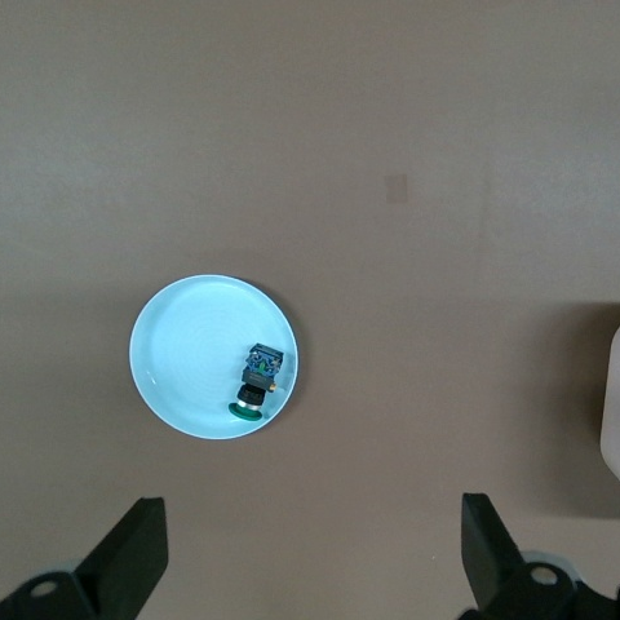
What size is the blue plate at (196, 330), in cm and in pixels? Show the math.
Physical size ~ 18.3 cm
Edges: (129, 357), (297, 357)
Size in pixels = 297 - 129 = 168 px
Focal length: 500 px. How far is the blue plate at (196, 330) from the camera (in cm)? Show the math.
Distance = focal length * physical size / size in pixels = 500 * 18.3 / 168 = 54.5 cm
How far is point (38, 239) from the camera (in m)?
0.542
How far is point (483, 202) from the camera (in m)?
0.527
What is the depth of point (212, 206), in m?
0.533
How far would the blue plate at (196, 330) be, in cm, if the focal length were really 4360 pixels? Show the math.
Distance = focal length * physical size / size in pixels = 4360 * 18.3 / 168 = 474.9 cm
